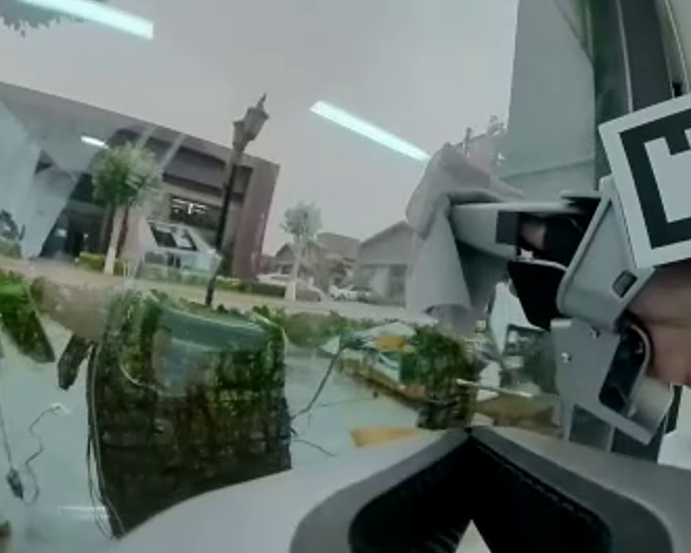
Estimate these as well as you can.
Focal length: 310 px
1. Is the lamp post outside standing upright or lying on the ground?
The lamp post is standing upright.
2. What's the straight distance from the point at [645, 170] over to the cloth seen at [444, 202]? [cm] Answer in JSON.
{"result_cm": 13}
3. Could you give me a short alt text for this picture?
A gripper holds a grey cloth against a window, with a street lamp, trees and buildings outside and room reflections on the glass.
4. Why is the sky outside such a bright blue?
It isn't blue; it looks grey.
